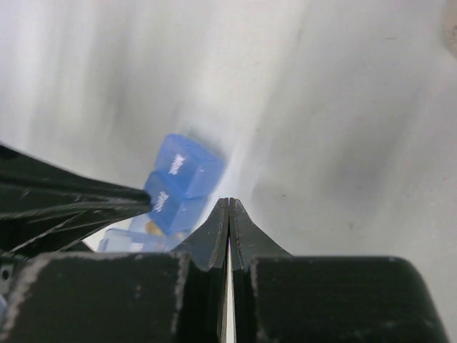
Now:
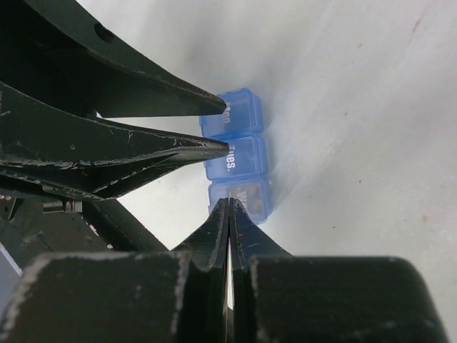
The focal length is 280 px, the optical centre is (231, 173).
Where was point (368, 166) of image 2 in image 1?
[290, 178]
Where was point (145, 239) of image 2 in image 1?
hidden
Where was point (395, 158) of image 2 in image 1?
[313, 167]
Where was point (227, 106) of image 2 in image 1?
moved
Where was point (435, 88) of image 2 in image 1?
[335, 89]
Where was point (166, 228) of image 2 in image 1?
hidden
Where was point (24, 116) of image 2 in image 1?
out of view
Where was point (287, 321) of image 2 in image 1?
on the gripper
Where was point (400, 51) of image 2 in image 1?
[296, 59]
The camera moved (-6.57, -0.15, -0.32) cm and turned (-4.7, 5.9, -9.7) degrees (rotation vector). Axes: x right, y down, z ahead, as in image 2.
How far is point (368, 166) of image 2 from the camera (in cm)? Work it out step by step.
Same point in image 1: (290, 178)
Lens distortion: small
Without the rotation = (290, 178) rotated by (4.7, -5.9, 9.7) degrees = (261, 163)
Disparity in x = 261 - 368 = -107 px
Pixels from centre = 261 - 231 = 30 px
Depth = (focal length * move right - pixels from centre * move ahead) / disparity = (280 * (-6.57) - 30 * (-0.32)) / (-107) = (-1839.6 - (-9.6)) / (-107) = -1830 / (-107) = 17.1 cm
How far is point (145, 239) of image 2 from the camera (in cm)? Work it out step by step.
Same point in image 1: hidden, so can't triangulate
Depth ≈ 25.0 cm
